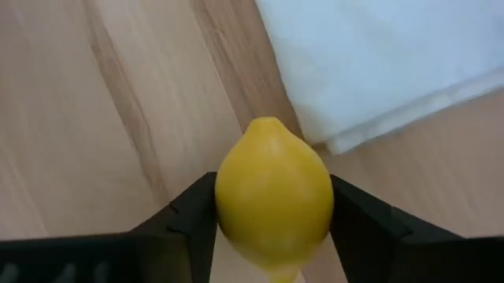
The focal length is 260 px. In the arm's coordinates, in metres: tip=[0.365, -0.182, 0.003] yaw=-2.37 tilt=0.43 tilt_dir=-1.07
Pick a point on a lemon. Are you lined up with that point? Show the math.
Lemon: pixel (273, 189)
Going straight down, the gripper lands at: (277, 188)
Error right in the picture: about -0.007 m
Error up in the picture: about 0.003 m
Picture right, in the arm's axes = (cos(yaw), sin(yaw)) = (cos(-2.37), sin(-2.37)) = (-0.717, -0.697)
Picture up, in the arm's axes = (-sin(yaw), cos(yaw)) = (0.697, -0.717)
Move = error right * picture right + error up * picture up = -0.007 * (-0.717, -0.697) + 0.003 * (0.697, -0.717) = (0.007, 0.003) m
New position = tip + move = (0.365, -0.182) + (0.007, 0.003) = (0.372, -0.179) m
Distance to move = sqrt(0.007^2 + 0.003^2) = 0.008 m
Lined up (within 0.02 m)? 0.008 < 0.02, so yes
